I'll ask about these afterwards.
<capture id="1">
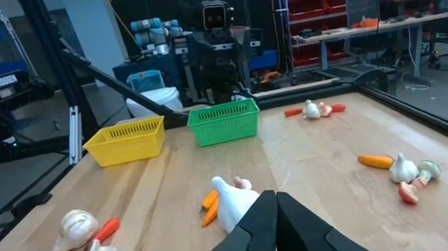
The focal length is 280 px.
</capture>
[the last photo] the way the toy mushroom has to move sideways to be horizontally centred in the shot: left.
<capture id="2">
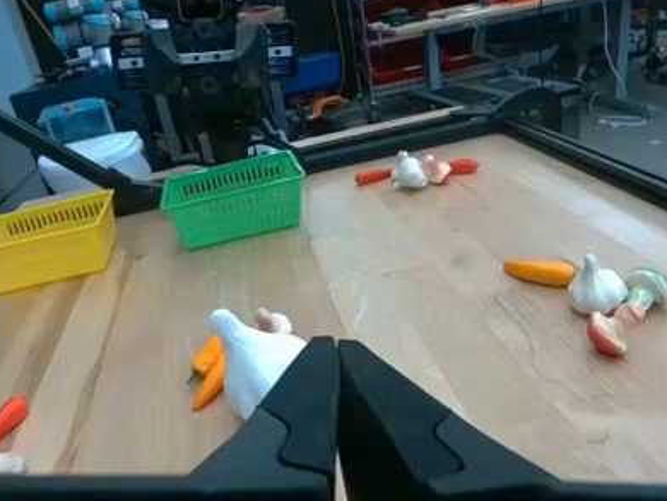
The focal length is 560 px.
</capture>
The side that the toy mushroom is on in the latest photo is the right.
